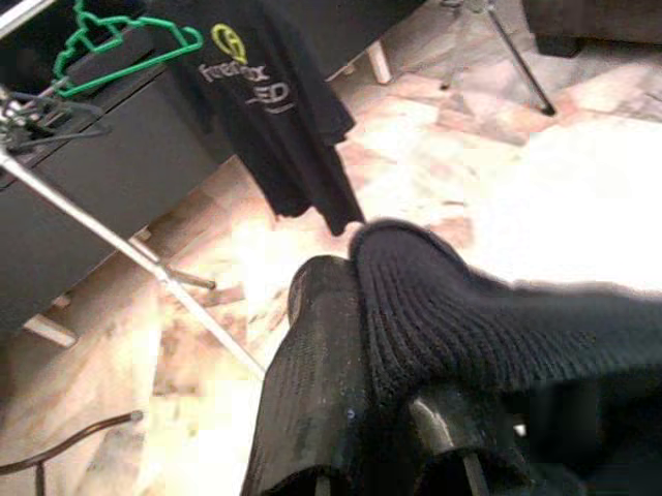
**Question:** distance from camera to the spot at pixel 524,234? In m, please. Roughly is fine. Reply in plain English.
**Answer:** The estimated depth of the spot at pixel 524,234 from the camera is 0.96 metres.

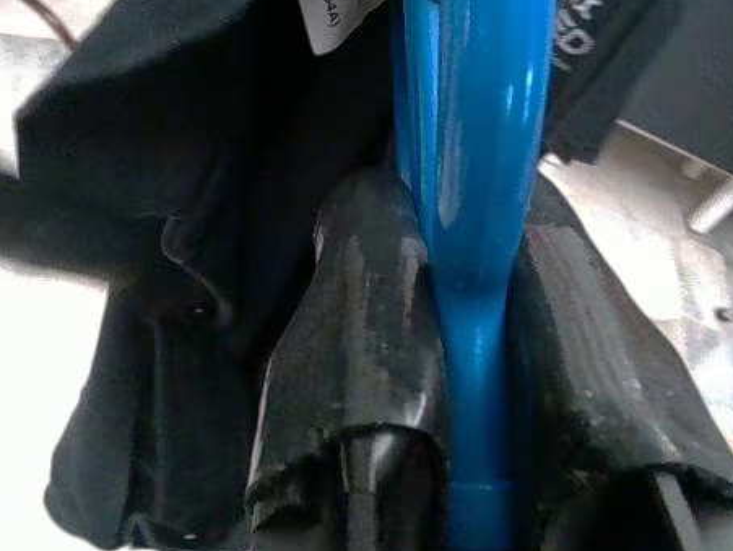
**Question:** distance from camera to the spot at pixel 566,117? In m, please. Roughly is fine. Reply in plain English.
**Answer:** The estimated depth of the spot at pixel 566,117 from the camera is 0.80 metres.

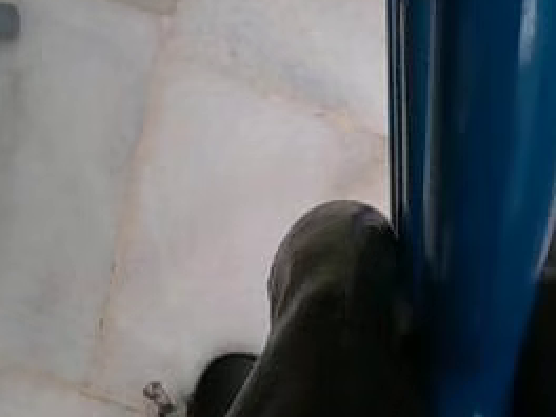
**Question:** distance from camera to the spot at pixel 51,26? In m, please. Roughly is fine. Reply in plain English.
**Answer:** The estimated depth of the spot at pixel 51,26 from the camera is 0.64 metres.

